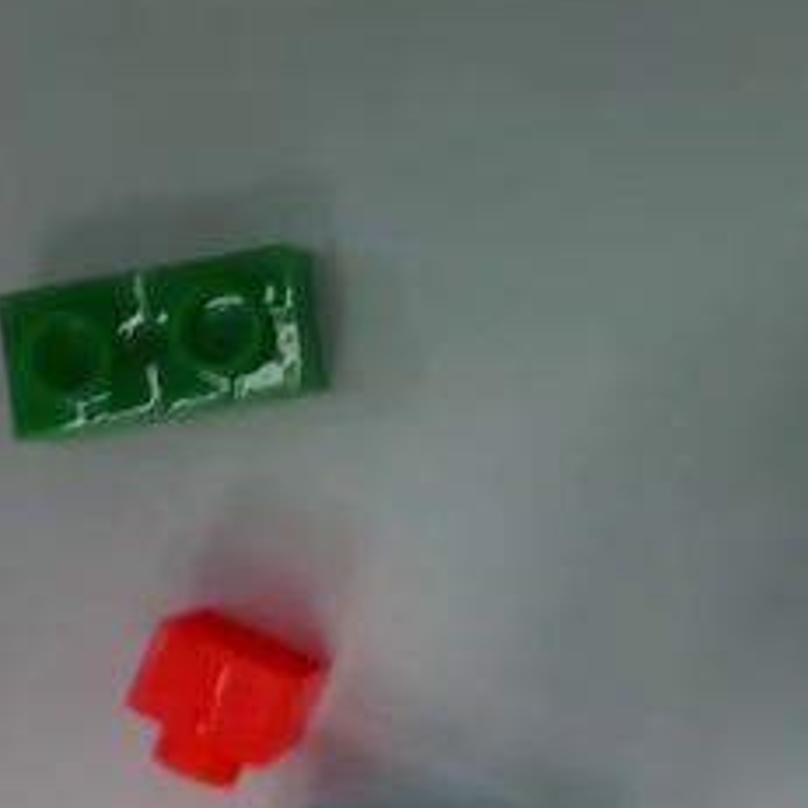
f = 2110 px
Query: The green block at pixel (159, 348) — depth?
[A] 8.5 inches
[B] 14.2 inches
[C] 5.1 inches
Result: A
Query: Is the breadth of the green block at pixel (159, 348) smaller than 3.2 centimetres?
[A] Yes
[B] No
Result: A
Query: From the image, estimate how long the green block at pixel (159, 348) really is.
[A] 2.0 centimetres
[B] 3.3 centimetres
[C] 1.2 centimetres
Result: B
